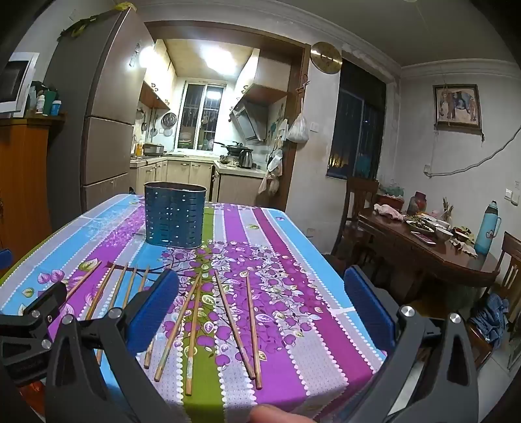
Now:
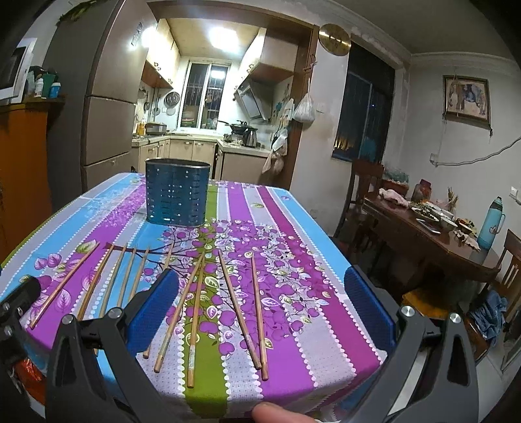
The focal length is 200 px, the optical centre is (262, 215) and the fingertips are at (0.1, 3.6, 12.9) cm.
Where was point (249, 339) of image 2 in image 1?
[243, 352]
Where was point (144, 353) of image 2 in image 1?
[145, 360]
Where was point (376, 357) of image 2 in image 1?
[369, 366]
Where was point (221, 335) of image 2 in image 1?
[217, 348]
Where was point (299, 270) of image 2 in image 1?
[292, 287]
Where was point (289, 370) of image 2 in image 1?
[283, 381]
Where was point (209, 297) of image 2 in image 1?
[206, 313]
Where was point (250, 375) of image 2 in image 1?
[245, 385]
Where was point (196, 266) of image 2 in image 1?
[193, 285]
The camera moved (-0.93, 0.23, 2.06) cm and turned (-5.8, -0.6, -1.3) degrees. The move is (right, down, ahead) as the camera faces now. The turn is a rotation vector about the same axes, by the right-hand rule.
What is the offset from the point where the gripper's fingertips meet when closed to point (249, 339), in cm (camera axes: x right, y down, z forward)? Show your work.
Same point in image 1: (243, 352)
Lens distortion: too large to triangulate
Depth ~ 20.9 cm
Right of the camera ~ -1.6 cm
Down from the camera ~ 15.2 cm
From the fingertips = (right, down, depth) - fingertips = (-1.6, 15.2, 20.9) - (0.1, 3.6, 12.9) = (-1.7, 11.6, 8.0) cm
If I closed now, would that point be between the fingertips? no
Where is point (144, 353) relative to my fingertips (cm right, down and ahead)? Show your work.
Same point in image 1: (145, 360)
Lens distortion: too large to triangulate
Depth ~ 15.2 cm
Right of the camera ~ -13.0 cm
Down from the camera ~ 15.3 cm
From the fingertips = (right, down, depth) - fingertips = (-13.0, 15.3, 15.2) - (0.1, 3.6, 12.9) = (-13.1, 11.7, 2.3) cm
If I closed now, would that point be between the fingertips? no
